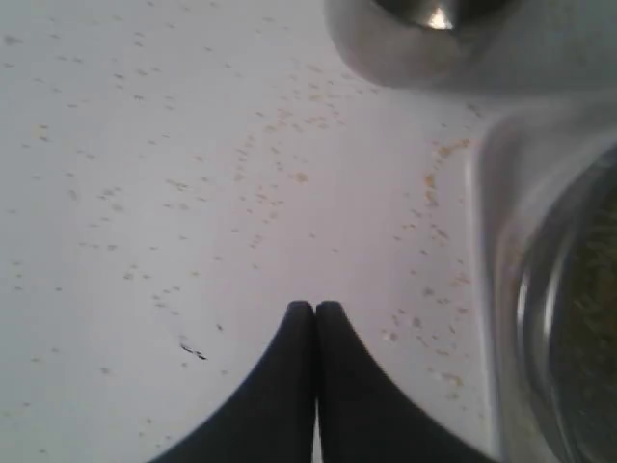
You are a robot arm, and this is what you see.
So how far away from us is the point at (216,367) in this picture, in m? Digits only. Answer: 0.22
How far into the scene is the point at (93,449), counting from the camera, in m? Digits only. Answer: 0.22
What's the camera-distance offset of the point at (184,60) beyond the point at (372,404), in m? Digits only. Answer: 0.15
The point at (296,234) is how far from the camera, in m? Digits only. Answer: 0.22
